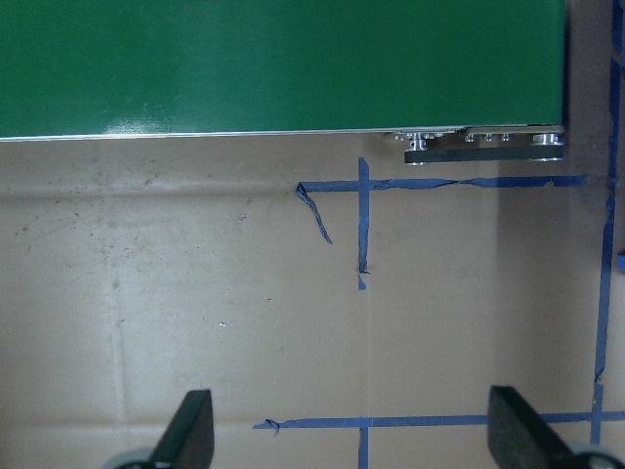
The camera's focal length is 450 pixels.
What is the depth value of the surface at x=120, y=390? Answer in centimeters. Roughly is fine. Somewhere near 46 cm.
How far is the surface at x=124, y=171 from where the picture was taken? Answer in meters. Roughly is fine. That's 0.44 m.
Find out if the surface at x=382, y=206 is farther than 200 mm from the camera Yep
